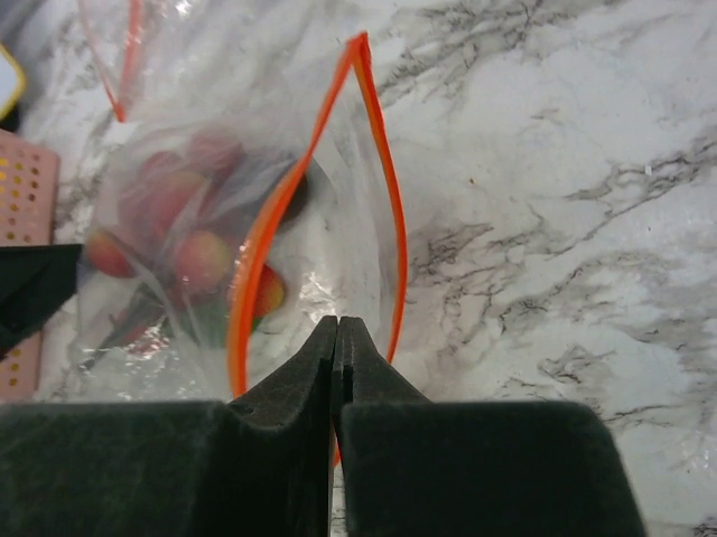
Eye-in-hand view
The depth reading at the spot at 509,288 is 0.239 m.
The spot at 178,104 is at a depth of 0.400 m.
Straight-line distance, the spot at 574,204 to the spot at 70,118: 0.535 m.
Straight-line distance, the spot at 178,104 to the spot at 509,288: 0.336 m.
